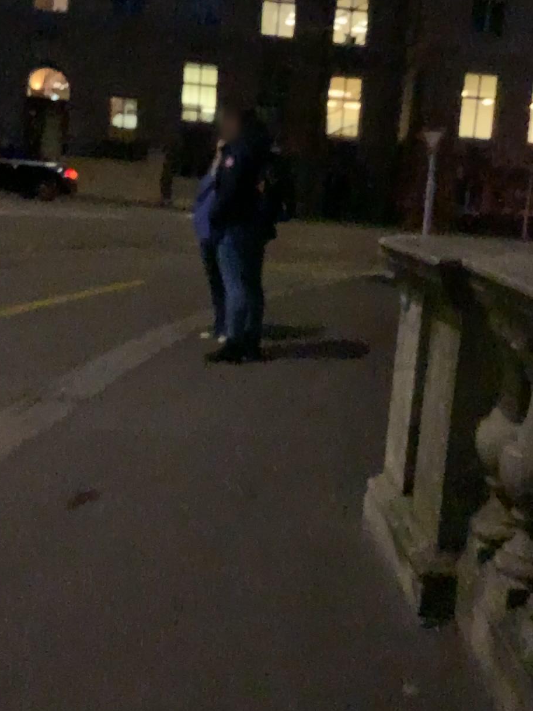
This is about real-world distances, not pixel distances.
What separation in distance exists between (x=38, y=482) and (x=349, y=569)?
1372 millimetres

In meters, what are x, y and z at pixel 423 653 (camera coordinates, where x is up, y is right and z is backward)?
(-0.81, 0.43, -2.58)

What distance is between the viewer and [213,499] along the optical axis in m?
3.67

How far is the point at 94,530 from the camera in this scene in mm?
3312

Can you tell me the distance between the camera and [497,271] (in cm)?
224

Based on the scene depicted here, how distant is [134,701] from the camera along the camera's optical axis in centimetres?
231

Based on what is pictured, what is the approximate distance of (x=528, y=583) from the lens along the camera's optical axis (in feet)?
7.62

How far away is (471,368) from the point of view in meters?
2.59

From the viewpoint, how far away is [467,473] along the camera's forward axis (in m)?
2.66

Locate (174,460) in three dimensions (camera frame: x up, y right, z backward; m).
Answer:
(-0.46, -0.40, -4.15)

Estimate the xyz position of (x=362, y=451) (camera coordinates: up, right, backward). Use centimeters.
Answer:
(-45, 45, -441)

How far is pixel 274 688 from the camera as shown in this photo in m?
2.39

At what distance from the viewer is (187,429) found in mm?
4671
